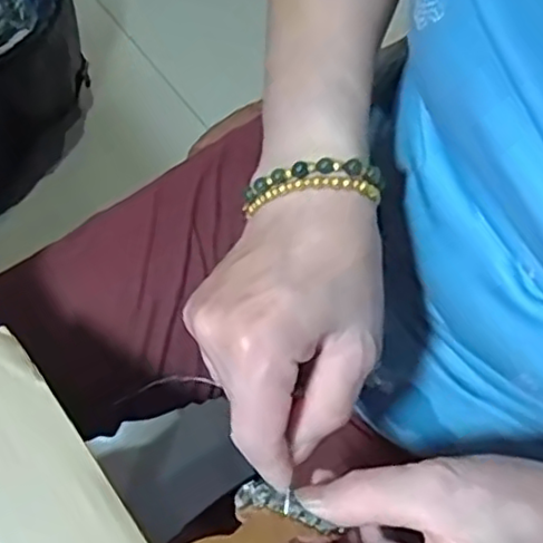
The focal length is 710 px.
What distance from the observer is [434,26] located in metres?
0.266

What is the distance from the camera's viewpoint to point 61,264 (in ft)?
1.447

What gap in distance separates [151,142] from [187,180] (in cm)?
80.8

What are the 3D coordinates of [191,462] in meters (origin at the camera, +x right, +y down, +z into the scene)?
(-0.108, 0.248, 0.908)

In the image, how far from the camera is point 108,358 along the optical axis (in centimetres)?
42.7

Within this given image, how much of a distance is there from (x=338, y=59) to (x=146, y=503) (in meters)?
0.709

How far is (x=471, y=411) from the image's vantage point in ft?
1.233

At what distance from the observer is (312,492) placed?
0.289 metres

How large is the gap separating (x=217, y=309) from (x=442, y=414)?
6.57 inches

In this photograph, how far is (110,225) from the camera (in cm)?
45.9

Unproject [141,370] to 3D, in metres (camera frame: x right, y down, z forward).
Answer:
(-0.084, 0.063, 0.436)

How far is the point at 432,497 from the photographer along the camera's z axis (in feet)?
0.879

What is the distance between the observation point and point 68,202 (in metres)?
1.113

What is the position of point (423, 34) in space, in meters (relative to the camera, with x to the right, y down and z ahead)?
(0.052, -0.086, 0.273)

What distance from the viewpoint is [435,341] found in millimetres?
363
